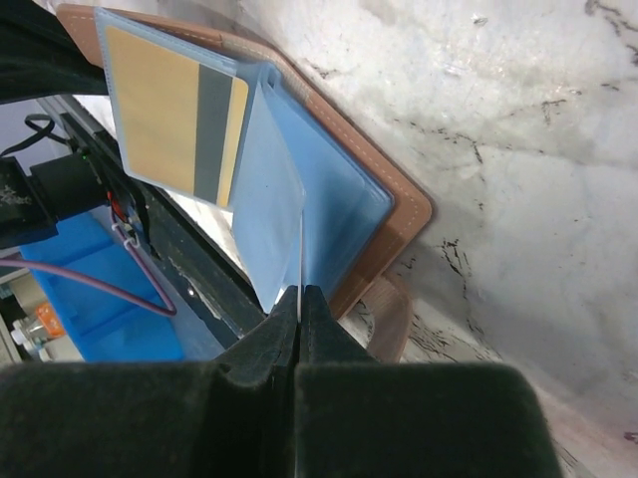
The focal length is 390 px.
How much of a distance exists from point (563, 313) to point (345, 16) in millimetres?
105

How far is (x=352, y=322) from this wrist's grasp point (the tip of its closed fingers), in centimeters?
5.1

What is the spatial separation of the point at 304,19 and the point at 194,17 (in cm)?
7.5

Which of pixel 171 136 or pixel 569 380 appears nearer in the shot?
pixel 569 380

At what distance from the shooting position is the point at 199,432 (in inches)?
1.27

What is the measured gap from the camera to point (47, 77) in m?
0.161

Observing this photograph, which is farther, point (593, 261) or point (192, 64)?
point (192, 64)

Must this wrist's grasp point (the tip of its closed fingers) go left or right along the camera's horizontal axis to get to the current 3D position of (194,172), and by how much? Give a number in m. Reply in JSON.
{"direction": "left", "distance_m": 0.055}

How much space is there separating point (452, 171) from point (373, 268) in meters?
0.046

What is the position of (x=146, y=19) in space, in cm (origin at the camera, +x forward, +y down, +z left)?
(13.9, -8.0, 6.3)

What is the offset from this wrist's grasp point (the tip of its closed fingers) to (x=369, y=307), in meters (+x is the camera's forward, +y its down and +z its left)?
(0.007, 0.007, -0.025)

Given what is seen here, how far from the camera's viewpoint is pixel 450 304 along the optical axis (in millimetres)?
137

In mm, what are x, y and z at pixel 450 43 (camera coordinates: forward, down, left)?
(96, -49, -32)

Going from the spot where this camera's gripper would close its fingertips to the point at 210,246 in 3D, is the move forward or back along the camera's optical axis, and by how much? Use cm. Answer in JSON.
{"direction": "forward", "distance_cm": 17.2}

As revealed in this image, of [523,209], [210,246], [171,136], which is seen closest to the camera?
[523,209]

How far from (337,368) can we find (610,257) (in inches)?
3.47

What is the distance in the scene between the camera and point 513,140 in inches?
3.76

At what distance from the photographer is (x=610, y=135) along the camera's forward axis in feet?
0.264

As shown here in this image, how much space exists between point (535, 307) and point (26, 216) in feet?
1.410

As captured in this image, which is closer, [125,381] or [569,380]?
[125,381]

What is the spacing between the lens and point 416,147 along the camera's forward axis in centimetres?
11.8

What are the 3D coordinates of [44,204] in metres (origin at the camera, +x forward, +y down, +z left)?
(0.388, -0.037, 0.278)

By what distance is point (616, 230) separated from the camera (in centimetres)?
8.7

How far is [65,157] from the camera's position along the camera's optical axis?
0.411 metres

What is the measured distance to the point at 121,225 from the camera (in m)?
0.519

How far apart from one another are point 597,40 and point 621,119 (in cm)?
1.6

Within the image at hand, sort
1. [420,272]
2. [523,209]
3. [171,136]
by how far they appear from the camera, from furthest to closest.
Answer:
[171,136]
[420,272]
[523,209]
